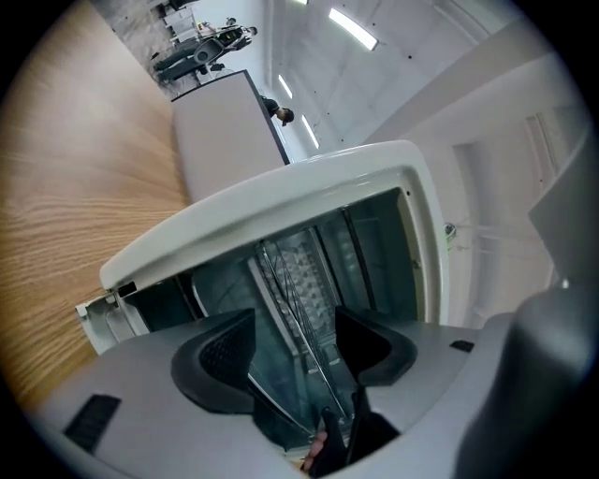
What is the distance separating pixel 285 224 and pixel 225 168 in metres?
0.304

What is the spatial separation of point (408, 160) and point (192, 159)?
0.392 metres

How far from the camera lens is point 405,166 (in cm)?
6.1

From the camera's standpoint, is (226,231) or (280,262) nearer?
(226,231)

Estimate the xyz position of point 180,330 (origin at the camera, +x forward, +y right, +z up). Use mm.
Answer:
(46, -51, -40)

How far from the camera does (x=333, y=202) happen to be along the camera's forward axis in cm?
6.4

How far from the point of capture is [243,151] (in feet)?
0.920

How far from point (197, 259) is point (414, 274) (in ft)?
0.432

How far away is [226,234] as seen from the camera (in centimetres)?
6.0

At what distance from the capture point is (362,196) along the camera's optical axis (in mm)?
66

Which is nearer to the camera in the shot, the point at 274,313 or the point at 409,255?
the point at 409,255

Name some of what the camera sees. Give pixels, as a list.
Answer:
- wire rack (289, 283)

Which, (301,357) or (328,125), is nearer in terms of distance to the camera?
(301,357)

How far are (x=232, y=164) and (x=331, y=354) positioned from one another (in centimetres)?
49.1

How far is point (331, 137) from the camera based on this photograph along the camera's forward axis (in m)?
3.403

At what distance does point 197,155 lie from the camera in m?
0.262

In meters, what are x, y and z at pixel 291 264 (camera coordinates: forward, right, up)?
(0.302, -0.009, -0.051)

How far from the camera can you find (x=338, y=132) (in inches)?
123.23
